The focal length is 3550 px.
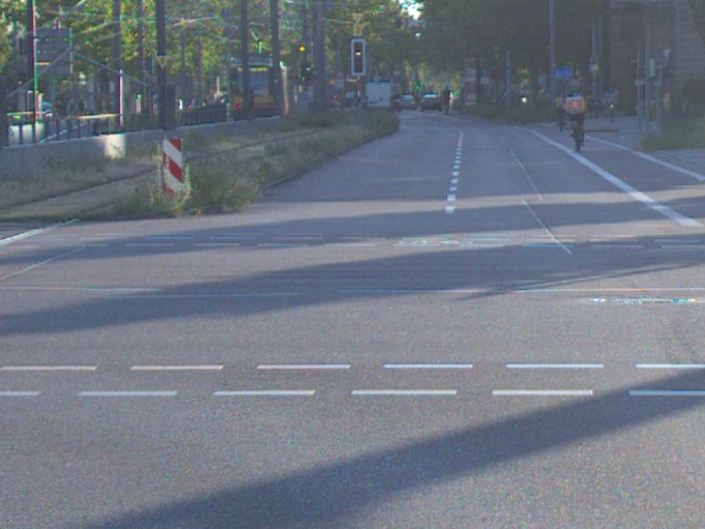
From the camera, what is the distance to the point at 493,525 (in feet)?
41.7

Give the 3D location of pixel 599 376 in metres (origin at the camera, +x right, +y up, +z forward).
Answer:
(1.35, -0.61, 19.39)

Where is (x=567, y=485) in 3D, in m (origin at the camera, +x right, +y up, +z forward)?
(0.85, -0.86, 14.00)

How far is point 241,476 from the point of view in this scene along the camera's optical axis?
566 inches

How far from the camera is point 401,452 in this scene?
50.3 ft

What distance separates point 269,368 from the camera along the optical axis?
66.0ft

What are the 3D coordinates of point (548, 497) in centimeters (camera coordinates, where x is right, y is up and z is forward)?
(75, -88, 1357)

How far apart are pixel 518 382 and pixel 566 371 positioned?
749mm

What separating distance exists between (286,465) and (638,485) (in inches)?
64.1

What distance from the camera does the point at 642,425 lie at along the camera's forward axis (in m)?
16.5

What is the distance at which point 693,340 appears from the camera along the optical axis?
873 inches

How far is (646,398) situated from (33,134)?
44476mm

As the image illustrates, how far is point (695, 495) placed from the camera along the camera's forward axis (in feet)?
45.1

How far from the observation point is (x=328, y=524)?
12.8 meters

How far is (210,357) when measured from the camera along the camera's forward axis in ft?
69.0

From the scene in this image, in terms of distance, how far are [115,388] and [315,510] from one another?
5689 millimetres
